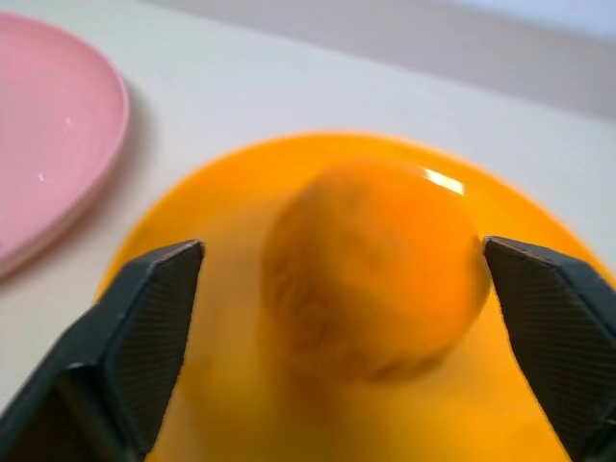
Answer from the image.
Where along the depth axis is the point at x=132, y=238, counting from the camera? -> 136mm
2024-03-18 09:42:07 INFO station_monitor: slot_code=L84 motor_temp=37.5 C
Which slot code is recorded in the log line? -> The recorded slot code is L84.
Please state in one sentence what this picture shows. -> Two dark gripper fingers are positioned on either side of a rounded orange object on a yellow-orange plate, with part of a pink plate visible on a pale surface at the left.
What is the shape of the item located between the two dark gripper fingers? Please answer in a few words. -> Rounded, roughly like a ball
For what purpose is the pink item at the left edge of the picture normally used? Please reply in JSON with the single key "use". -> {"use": "holding or serving food"}
